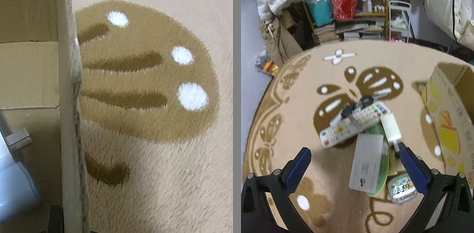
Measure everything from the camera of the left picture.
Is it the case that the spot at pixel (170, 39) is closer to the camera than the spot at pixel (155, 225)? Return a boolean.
false

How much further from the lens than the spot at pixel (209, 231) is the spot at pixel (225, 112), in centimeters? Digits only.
4.9

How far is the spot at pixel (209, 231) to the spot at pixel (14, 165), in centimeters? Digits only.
14.5

